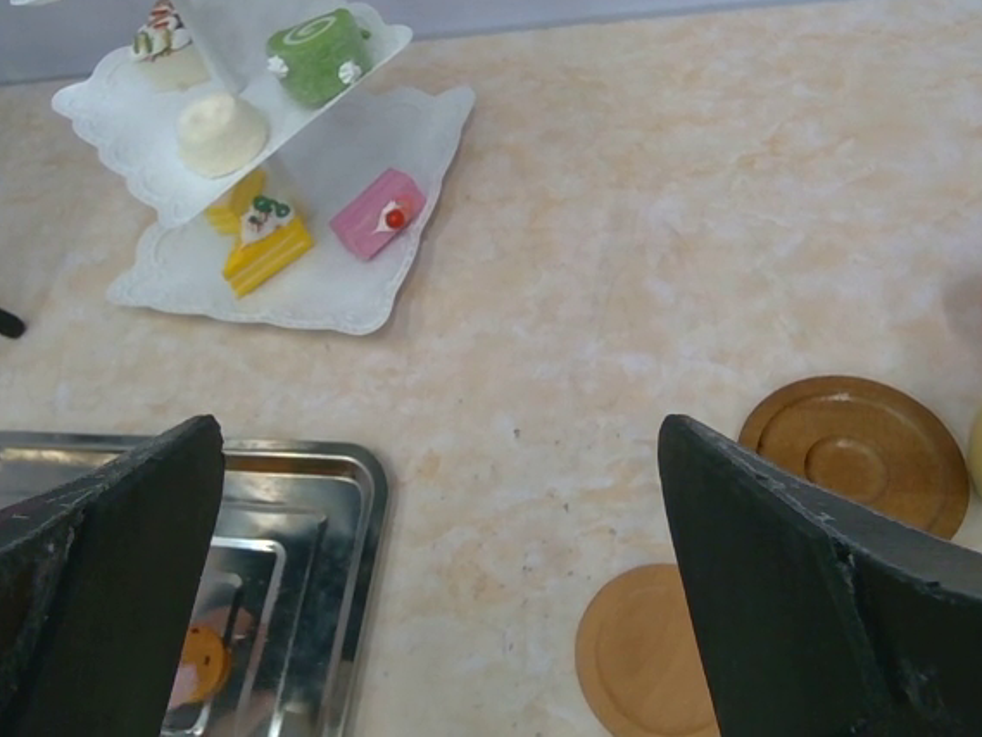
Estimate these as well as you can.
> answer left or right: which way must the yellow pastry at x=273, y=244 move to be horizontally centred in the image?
right
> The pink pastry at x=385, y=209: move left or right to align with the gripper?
right
